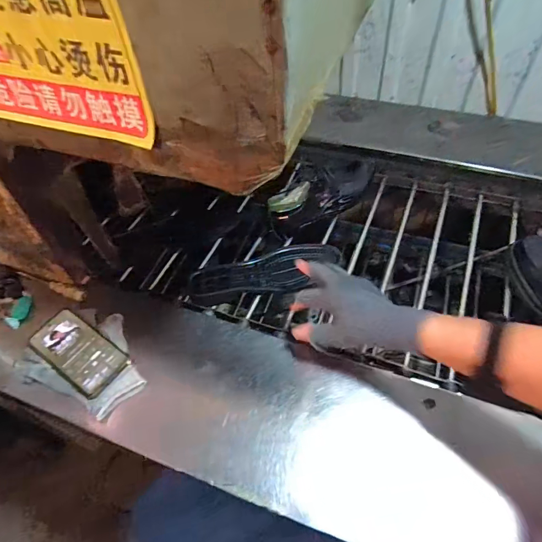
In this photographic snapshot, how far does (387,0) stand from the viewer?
839 millimetres

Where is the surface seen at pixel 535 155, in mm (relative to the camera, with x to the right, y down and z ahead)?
(538, -235, 823)

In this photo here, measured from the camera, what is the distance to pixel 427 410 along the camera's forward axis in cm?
54.4

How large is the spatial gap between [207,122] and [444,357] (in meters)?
0.34

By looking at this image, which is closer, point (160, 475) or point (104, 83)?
point (104, 83)

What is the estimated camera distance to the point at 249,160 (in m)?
0.33

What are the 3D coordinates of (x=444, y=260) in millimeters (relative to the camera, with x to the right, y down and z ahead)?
(412, -25, 959)

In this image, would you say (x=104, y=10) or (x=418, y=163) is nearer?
(x=104, y=10)

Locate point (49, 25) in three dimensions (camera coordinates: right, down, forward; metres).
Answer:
(-0.167, -0.185, 0.305)

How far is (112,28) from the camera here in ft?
0.95

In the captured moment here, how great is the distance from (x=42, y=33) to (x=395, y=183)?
75.3cm

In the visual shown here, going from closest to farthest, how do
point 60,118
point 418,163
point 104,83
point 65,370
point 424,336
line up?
point 104,83 → point 60,118 → point 424,336 → point 65,370 → point 418,163

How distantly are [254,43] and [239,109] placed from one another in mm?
48

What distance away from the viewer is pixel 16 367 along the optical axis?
1.979 ft

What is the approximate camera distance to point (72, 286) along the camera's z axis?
0.69 meters

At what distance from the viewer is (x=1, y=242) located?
65.4 centimetres

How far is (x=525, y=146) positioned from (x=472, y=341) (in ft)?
1.97

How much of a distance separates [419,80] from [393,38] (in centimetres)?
11.6

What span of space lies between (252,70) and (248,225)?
1.906ft

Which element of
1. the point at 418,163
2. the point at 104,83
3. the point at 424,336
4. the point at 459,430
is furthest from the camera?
the point at 418,163

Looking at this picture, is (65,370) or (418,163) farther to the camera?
(418,163)

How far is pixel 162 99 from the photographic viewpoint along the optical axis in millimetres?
318

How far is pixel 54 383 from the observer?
0.58m
